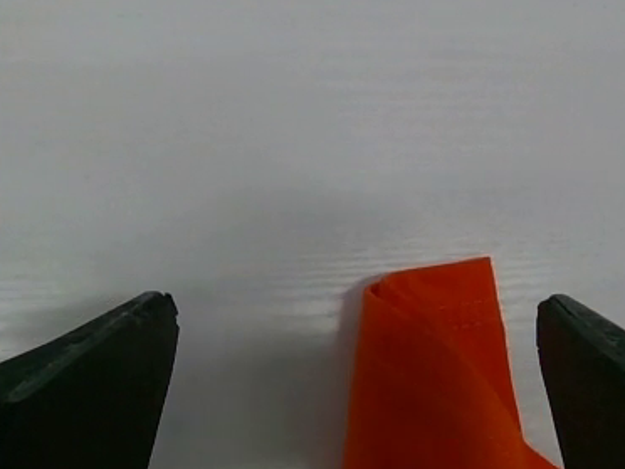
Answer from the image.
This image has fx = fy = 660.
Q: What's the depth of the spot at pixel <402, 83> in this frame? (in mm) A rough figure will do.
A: approx. 179 millimetres
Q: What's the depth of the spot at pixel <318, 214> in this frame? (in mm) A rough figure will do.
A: approx. 171 millimetres
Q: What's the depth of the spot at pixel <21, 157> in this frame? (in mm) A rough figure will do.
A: approx. 160 millimetres
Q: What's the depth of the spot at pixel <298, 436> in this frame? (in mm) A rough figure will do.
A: approx. 165 millimetres
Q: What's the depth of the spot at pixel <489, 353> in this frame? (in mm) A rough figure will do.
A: approx. 173 millimetres
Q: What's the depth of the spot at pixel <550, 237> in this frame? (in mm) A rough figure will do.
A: approx. 183 millimetres
